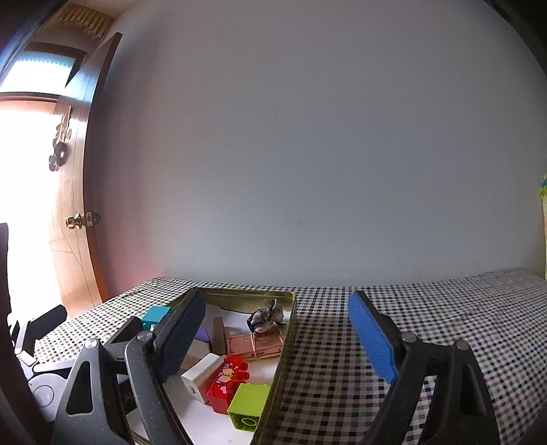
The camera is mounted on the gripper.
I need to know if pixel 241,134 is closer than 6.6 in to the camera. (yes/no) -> no
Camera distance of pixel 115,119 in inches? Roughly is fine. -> 19 in
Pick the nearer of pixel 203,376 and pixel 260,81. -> pixel 203,376
